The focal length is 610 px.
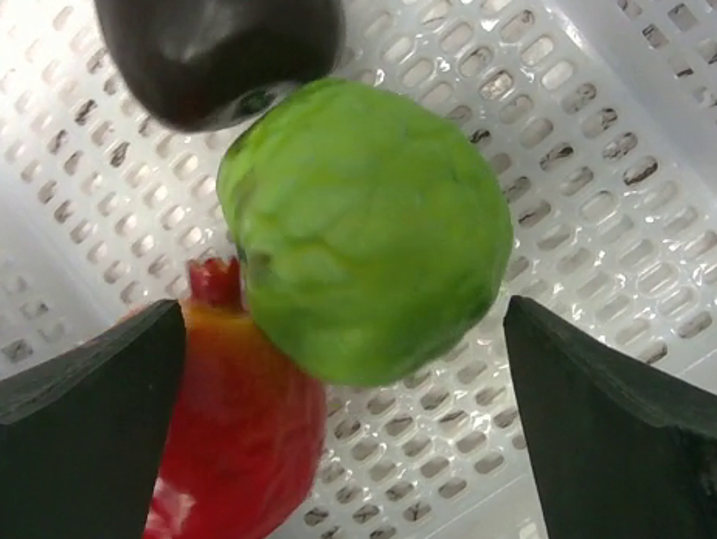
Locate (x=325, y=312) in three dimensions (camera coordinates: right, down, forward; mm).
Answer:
(-7, 9, 130)

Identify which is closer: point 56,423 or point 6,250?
point 56,423

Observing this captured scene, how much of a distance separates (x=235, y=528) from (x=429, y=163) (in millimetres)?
99

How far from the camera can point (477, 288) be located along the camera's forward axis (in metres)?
0.133

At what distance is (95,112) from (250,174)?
0.107 metres

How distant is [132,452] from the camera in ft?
0.391

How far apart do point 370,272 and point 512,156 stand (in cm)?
8.3

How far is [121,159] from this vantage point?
21.2cm

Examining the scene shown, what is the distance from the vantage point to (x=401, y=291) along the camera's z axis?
0.126m

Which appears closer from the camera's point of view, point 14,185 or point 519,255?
point 519,255

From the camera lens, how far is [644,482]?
0.078 meters

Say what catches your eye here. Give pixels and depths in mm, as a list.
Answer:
- red fruit (233, 440): 147 mm
- basket (613, 61): 171 mm
- green ball (365, 232): 122 mm

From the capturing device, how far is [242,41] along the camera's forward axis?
0.449 ft

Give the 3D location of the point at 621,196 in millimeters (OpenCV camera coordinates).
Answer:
(79, -22, 180)

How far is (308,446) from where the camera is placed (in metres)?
0.165

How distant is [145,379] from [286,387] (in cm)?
4.1

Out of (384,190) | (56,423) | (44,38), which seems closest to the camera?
(56,423)

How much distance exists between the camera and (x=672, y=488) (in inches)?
2.78
